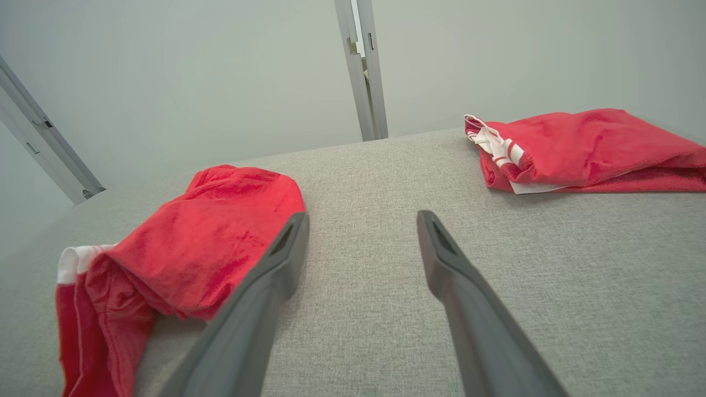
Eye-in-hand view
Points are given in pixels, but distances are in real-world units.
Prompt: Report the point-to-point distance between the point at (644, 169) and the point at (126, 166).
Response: approximately 1.238 m

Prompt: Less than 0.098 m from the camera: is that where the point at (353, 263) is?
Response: no

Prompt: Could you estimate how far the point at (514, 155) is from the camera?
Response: approximately 0.239 m

